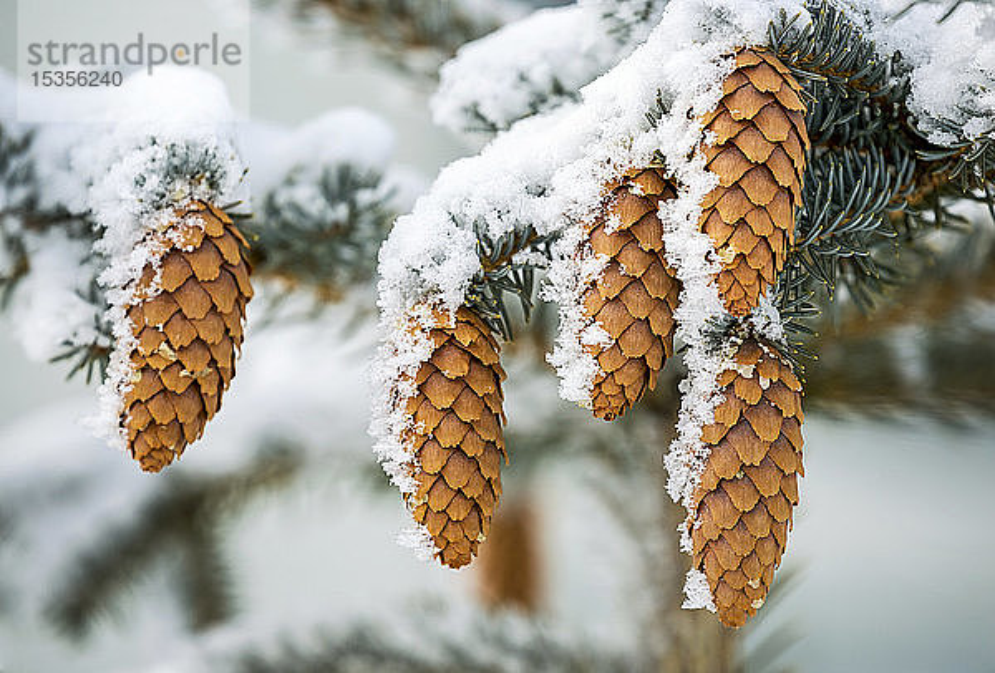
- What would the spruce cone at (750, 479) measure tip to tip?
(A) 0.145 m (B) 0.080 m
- B
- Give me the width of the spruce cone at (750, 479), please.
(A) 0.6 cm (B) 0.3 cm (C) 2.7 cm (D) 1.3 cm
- C
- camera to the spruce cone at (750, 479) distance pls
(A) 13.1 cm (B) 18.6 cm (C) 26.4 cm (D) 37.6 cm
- D
